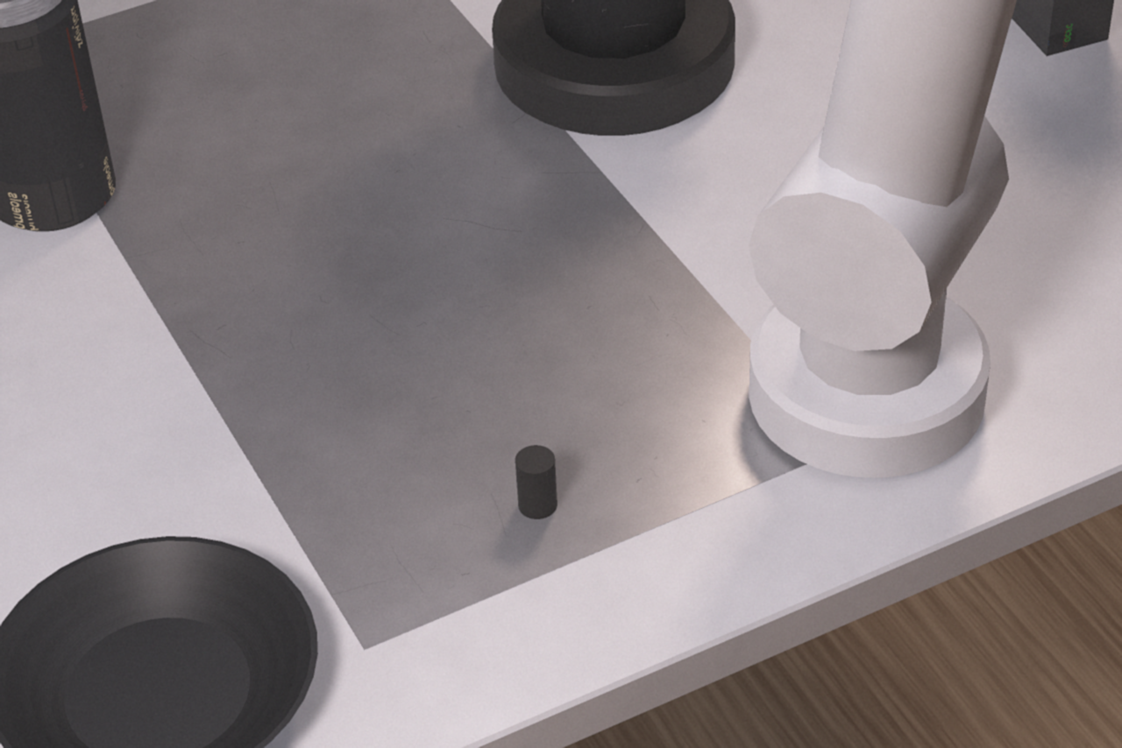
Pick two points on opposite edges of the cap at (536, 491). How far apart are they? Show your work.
Real span ≈ 3.6 cm
Edge pixels: (534, 445), (538, 518)
Apparent span = √((538 - 534)² + (518 - 445)²) = 73 px
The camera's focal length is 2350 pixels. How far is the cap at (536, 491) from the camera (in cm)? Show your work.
Distance = focal length × real span / apparent span = 2350 × 3.6 / 73 = 115.9 cm
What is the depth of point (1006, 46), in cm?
137.4
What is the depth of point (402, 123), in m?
1.340
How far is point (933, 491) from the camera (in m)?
1.119
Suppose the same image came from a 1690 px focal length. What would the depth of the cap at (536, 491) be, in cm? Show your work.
Distance = focal length × real span / apparent span = 1690 × 3.6 / 73 = 83.3 cm
